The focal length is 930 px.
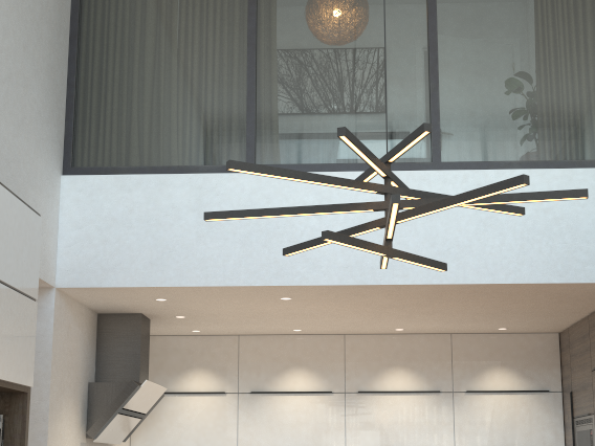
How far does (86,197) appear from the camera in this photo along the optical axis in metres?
5.69

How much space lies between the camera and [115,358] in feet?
21.0

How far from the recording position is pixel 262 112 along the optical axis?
229 inches

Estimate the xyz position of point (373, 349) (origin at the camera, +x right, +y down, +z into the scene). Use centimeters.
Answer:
(61, 102, 744)

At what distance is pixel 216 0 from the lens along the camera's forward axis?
19.8 ft

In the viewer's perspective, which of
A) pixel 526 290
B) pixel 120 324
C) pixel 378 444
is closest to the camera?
pixel 526 290

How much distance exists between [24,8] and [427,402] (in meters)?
4.20

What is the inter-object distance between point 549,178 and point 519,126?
0.39 m

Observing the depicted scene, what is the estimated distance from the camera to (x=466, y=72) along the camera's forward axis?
229 inches

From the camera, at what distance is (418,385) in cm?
734

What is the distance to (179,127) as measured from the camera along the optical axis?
19.1 feet

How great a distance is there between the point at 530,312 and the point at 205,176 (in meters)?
2.48

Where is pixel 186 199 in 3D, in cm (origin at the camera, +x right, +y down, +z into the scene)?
(-67, -14, 565)

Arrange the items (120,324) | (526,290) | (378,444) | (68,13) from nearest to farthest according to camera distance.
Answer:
(526,290)
(68,13)
(120,324)
(378,444)

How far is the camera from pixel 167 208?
18.5ft

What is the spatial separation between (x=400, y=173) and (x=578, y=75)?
4.18ft

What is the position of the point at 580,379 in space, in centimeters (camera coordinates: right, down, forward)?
(208, 115, 671)

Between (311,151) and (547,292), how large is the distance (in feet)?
5.56

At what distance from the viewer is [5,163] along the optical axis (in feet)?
15.8

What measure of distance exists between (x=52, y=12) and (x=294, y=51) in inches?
58.2

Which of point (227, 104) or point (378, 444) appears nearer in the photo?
point (227, 104)

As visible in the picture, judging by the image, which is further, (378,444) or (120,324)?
(378,444)

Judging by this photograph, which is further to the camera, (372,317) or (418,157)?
(372,317)
